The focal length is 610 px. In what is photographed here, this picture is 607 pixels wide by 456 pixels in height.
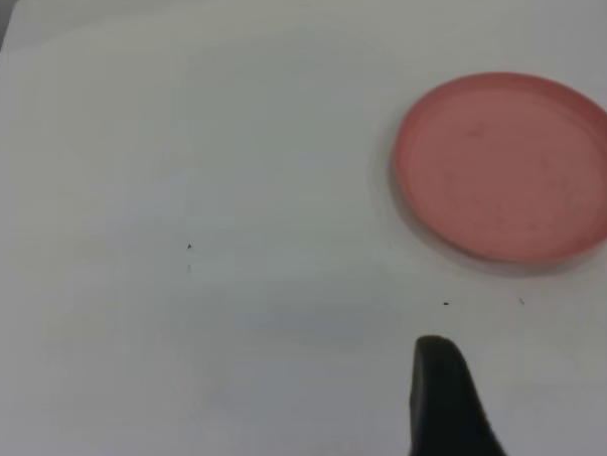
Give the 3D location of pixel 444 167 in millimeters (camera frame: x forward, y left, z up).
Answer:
(537, -122, 52)

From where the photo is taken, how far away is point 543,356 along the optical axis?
0.453 m

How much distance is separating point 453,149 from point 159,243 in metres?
0.267

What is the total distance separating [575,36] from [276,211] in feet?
1.156

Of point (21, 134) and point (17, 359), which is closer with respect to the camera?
point (17, 359)

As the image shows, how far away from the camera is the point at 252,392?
448mm

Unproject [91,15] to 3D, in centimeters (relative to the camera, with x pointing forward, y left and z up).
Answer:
(66.2, 22.4, 22.4)

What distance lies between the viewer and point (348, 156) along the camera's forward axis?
1.816ft

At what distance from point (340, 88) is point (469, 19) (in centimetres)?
16.0

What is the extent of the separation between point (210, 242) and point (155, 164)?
0.098 meters

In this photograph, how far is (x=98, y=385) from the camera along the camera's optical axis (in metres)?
0.455

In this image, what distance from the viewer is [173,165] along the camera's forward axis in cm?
55.6

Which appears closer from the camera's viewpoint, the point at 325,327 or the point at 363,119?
the point at 325,327

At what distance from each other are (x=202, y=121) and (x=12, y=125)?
178 mm

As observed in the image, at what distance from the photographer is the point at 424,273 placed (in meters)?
0.491

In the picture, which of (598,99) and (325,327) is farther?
(598,99)

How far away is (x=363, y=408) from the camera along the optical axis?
43.9cm

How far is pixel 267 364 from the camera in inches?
18.03

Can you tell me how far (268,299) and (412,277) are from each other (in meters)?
0.116

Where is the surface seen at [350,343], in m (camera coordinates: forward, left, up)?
(0.464, -0.036, -0.088)

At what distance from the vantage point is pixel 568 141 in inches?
21.53
